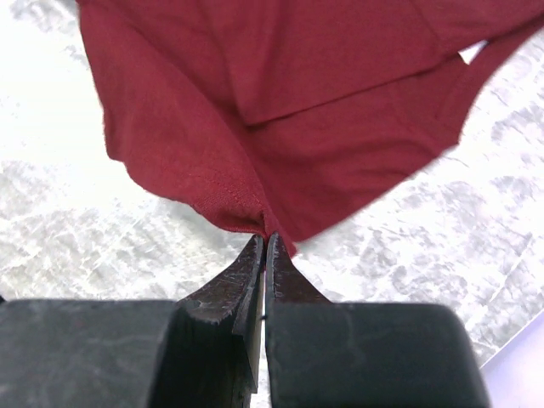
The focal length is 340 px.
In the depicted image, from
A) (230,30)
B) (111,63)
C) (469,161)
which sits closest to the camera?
(111,63)

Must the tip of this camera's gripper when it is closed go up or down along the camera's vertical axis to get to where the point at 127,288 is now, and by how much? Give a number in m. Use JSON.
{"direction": "down", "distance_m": 0.057}

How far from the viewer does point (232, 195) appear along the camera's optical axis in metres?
0.191

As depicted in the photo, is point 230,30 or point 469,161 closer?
point 230,30

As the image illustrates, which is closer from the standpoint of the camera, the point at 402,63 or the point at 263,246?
the point at 263,246

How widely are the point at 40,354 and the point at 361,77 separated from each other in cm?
30.0

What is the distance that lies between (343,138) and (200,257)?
0.162 meters

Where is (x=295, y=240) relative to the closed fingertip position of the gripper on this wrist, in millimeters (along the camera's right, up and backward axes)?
(20, -15, -141)

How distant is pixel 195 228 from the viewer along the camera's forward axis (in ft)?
0.956

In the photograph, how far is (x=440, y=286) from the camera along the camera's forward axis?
0.999ft

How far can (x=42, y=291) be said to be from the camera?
28.7cm

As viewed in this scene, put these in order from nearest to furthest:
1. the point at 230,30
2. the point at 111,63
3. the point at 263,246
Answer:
the point at 263,246
the point at 111,63
the point at 230,30

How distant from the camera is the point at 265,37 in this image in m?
0.279

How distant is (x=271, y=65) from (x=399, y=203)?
0.164 metres

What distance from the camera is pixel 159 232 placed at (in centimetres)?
29.0

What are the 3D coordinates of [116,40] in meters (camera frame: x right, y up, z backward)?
(-0.126, 0.126, -0.257)

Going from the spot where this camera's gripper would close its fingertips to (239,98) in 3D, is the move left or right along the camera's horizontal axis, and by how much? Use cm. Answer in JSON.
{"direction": "left", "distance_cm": 2.8}

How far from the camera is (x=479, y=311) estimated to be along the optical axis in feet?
1.009

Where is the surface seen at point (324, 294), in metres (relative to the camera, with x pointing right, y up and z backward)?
(0.041, -0.083, -0.300)

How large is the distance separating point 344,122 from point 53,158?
0.252m

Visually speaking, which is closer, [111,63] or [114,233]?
[111,63]

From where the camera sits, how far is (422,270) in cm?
30.3

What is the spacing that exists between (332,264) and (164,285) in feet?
0.490

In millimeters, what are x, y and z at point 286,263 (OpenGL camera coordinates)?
(3, -20, -108)

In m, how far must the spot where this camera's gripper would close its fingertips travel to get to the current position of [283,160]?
0.149

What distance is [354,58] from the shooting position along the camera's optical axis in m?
0.288

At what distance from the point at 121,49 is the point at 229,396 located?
27.1cm
